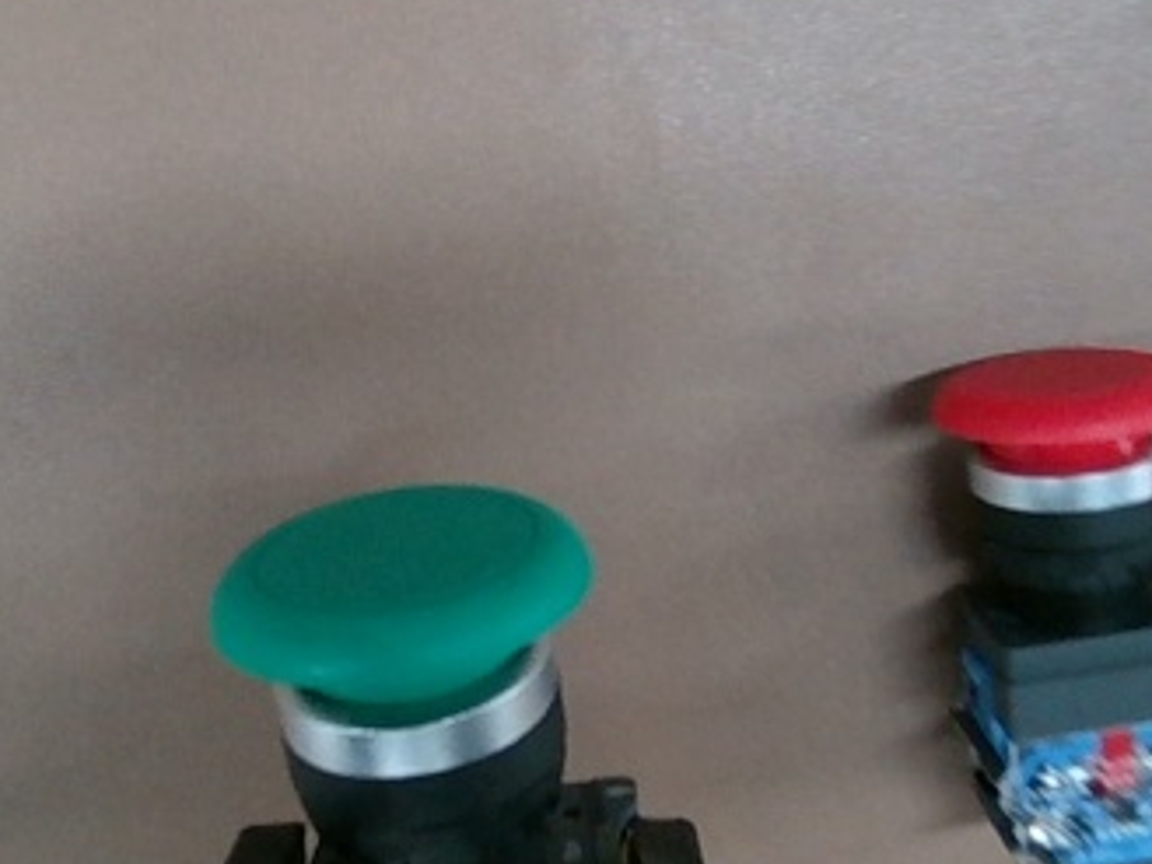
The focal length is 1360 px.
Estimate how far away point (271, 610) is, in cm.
13.4
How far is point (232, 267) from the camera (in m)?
0.222
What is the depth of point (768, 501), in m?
0.225
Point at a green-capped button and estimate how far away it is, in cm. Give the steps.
Position in the image: (393, 596)
Edge pixels: (215, 603), (579, 603)
Apparent span = 579 − 215 = 364 px
Real span ≈ 3.7 cm
Distance = focal length × real span / apparent span = 1360 × 3.7 / 364 = 13.8 cm
